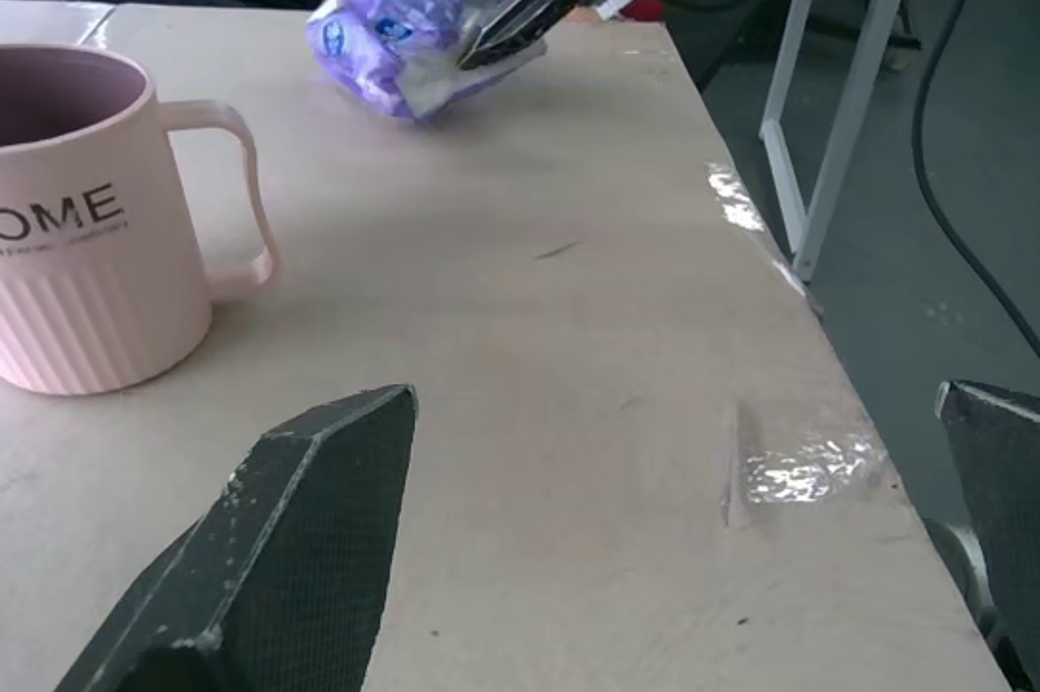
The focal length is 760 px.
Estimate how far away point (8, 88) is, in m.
0.24
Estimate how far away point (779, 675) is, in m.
0.21
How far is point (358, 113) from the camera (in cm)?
42.6
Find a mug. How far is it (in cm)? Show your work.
Position in the image: (108, 293)
Edges: (139, 65), (139, 381)
Size in pixels = 381 − 65 = 316 px
Real size ≈ 10.5 cm
Distance = focal length × real size ÷ size in pixels = 760 × 10.5 ÷ 316 = 25.3 cm
